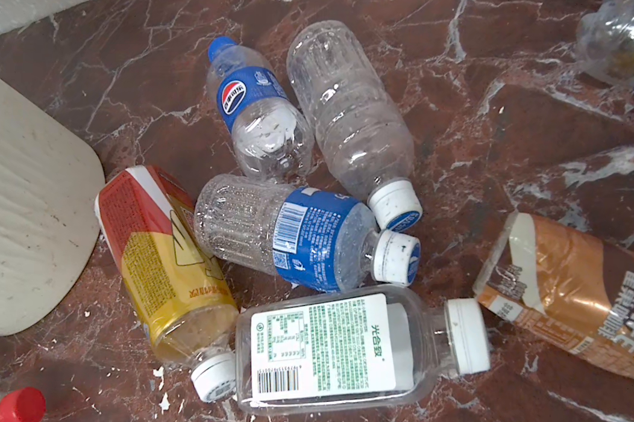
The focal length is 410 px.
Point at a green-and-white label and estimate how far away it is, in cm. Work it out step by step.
Location: (321, 348)
Endpoints: (251, 353), (390, 341)
Size in pixels = √((390 - 251)² + (353 - 341)²) = 140 px
True size ≈ 9.1 cm
Distance from the camera = focal length · true size / size in pixels = 410 · 9.1 / 140 = 26.6 cm
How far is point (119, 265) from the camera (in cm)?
30.8
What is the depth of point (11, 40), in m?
0.622
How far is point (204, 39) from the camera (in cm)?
45.5
